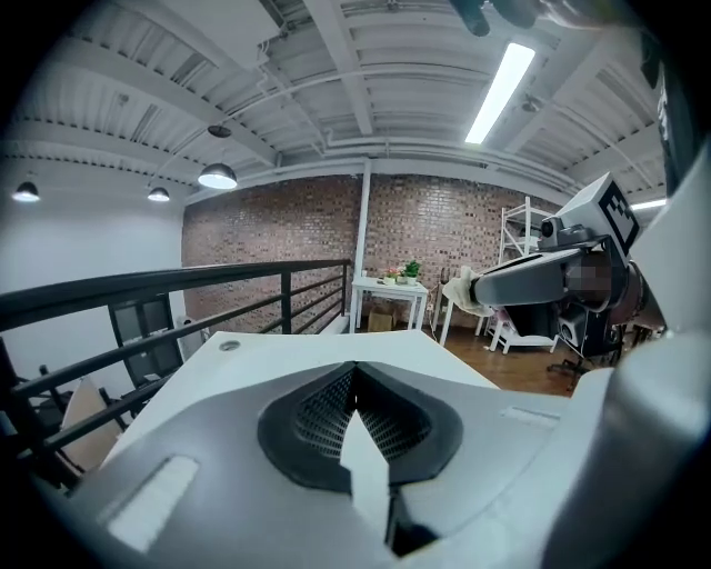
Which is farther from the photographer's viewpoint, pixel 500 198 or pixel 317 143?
pixel 317 143

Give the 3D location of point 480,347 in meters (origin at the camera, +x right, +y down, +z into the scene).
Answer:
(1.766, 0.915, 2.030)

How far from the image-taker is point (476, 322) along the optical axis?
2.473 metres

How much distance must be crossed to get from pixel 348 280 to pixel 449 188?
219.9 centimetres

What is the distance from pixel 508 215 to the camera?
200.4cm

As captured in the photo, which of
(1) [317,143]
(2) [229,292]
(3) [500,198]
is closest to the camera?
(3) [500,198]

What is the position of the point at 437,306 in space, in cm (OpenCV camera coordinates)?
(124.3, 35.0, 248.1)

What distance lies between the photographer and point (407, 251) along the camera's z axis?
2.500 metres

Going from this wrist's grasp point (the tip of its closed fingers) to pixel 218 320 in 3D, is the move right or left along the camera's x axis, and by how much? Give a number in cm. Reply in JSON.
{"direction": "left", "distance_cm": 63.1}

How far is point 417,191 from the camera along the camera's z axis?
2338mm

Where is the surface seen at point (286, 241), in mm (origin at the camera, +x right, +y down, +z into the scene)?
(-1325, -783, 2935)

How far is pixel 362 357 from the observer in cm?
48.5

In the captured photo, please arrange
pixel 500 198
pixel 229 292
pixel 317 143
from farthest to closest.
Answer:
pixel 229 292
pixel 317 143
pixel 500 198

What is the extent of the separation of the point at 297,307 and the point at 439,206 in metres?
2.997

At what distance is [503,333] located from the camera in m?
1.918

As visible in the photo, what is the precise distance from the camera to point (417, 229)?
242.3cm

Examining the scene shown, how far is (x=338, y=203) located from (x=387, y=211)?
81.9 cm

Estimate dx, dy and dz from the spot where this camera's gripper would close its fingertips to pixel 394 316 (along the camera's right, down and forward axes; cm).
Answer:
(54.7, 42.9, 234.1)

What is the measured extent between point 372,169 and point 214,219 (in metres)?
3.935

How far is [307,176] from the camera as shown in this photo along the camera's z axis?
2644 millimetres

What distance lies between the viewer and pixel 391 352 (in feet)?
1.700

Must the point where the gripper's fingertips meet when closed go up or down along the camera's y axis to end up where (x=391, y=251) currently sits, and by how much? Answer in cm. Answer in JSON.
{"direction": "up", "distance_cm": 55.2}

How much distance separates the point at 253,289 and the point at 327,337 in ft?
11.209

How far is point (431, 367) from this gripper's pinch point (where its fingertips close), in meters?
0.437

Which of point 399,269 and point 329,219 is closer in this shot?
point 399,269

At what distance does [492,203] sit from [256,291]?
468.6 cm
